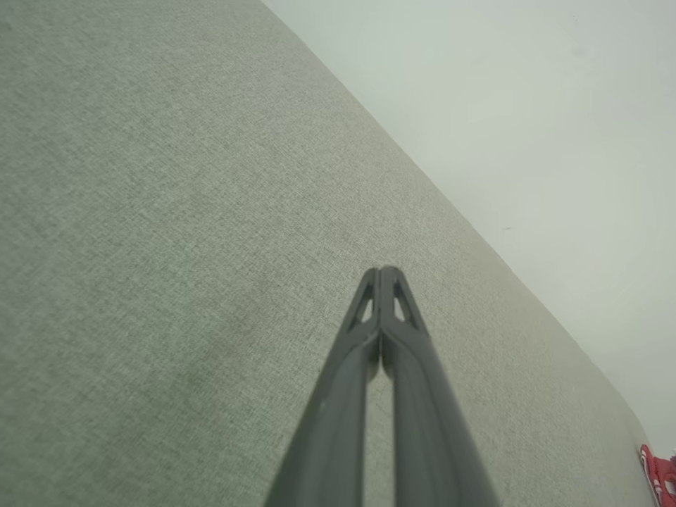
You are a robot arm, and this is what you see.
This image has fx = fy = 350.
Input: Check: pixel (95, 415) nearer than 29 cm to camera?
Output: Yes
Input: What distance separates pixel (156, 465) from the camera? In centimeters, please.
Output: 12.6 cm
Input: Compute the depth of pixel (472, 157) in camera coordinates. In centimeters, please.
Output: 60.2 cm
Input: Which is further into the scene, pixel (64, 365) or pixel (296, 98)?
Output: Pixel (296, 98)
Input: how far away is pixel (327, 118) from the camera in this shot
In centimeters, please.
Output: 34.6 cm
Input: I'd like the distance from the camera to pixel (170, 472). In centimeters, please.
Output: 12.7 cm
